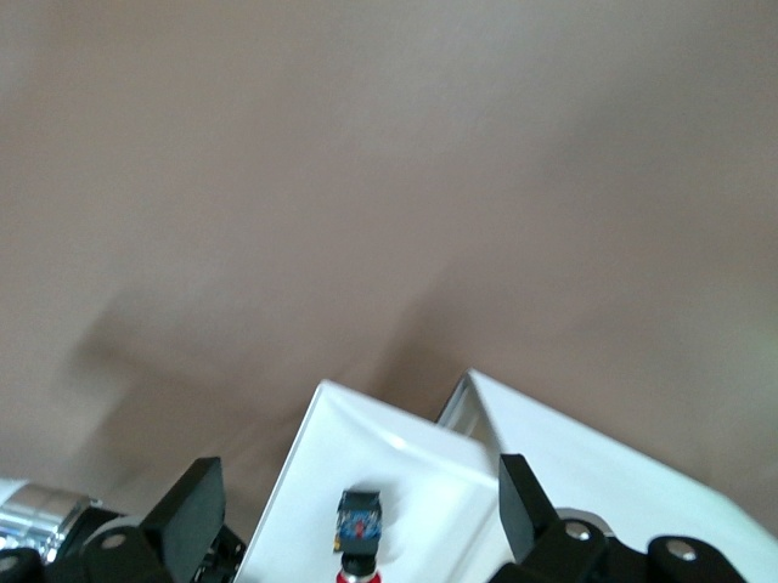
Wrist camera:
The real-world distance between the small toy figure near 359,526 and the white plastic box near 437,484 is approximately 74 mm.
